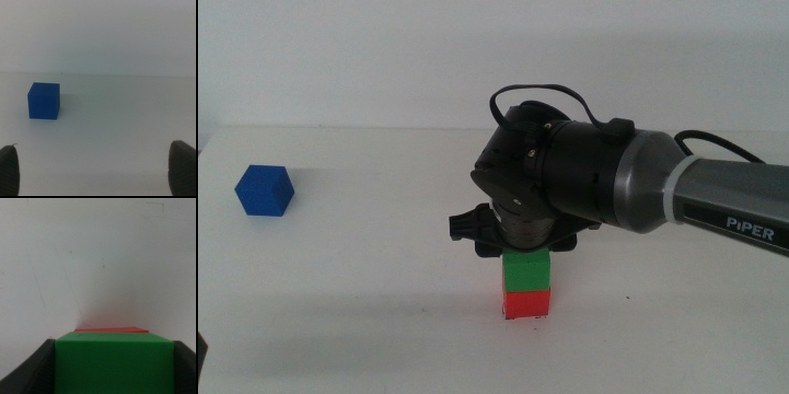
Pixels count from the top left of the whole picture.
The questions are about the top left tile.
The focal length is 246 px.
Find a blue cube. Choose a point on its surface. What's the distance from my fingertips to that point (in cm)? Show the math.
Where the fingertips would meet: pixel (95, 158), depth ≈ 11.9 cm
Blue cube: pixel (43, 100), depth ≈ 43.6 cm
Ahead = object depth − fingertip depth = 43.6 − 11.9 = 31.7 cm
Right of the fingertips ≈ -8.3 cm
Down from the fingertips ≈ -2.5 cm
Straight-line distance = √(ahead² + right² + down²) = √(31.7² + (-8.3)² + (-2.5)²) = 32.9 cm
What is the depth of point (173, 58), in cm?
62.6
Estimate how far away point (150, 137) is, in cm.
42.1
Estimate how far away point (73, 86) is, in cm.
58.0
